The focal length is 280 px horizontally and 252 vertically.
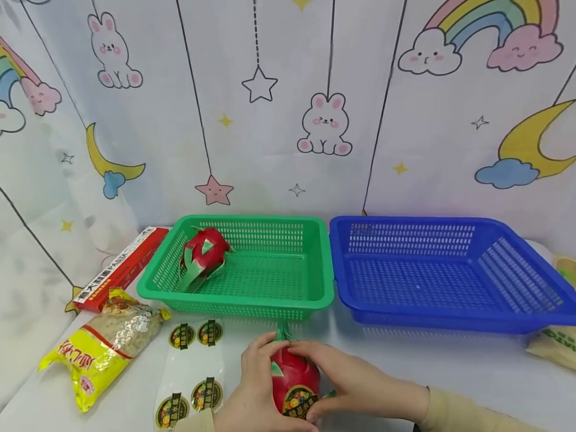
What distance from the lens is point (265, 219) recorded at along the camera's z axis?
0.66 metres

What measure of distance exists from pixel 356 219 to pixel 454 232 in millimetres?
209

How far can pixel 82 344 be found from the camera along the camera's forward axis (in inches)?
16.91

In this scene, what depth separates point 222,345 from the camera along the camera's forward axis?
19.29 inches

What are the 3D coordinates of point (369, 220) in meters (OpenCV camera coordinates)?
(0.178, 0.011, 0.656)

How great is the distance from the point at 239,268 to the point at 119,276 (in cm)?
26.8

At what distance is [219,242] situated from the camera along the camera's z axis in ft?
1.99

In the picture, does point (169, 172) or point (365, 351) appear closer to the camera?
point (365, 351)

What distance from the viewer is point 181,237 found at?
2.073 feet

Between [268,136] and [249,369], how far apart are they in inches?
18.95

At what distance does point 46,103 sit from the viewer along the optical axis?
1.579 feet

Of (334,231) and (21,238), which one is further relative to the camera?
(334,231)

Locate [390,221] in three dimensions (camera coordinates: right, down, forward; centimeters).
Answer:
(22.3, 1.4, 65.7)

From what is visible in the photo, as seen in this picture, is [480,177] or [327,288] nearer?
[327,288]

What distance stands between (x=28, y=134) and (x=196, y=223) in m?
0.36

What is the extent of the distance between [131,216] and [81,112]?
0.32 m

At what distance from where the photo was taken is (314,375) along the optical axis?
1.270 ft

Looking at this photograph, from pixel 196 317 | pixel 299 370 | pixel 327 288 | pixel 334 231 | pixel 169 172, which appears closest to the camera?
pixel 299 370

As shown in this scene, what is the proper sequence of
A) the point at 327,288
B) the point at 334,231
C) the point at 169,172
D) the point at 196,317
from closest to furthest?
the point at 327,288 → the point at 196,317 → the point at 334,231 → the point at 169,172

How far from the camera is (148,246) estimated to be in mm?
681

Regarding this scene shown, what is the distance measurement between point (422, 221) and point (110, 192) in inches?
28.64

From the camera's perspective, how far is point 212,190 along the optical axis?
0.71m

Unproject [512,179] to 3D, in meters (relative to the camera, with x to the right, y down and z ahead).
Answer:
(0.459, -0.084, 0.650)
